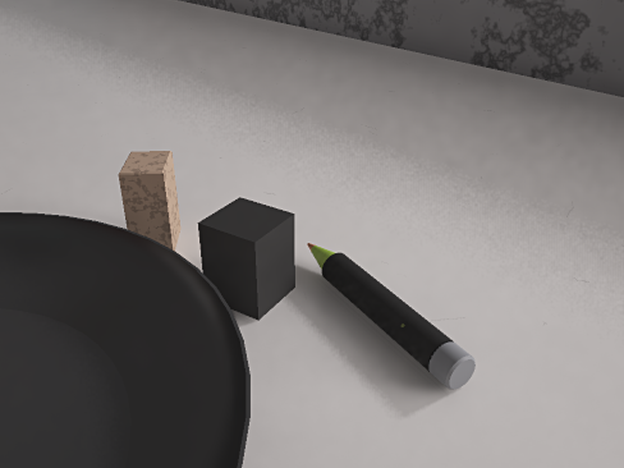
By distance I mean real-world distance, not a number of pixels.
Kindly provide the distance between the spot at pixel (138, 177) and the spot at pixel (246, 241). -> 3.1 inches
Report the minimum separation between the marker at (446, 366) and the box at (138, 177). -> 2.9 inches
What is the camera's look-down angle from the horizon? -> 30 degrees
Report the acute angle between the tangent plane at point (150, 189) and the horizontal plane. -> 90 degrees
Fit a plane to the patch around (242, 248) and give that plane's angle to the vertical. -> 0 degrees
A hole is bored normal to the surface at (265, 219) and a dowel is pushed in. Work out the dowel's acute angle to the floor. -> 90 degrees
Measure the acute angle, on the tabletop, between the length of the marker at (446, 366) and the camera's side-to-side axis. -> 58 degrees
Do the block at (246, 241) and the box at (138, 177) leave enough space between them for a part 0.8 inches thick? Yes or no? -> yes
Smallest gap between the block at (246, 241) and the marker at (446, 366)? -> 0.5 inches
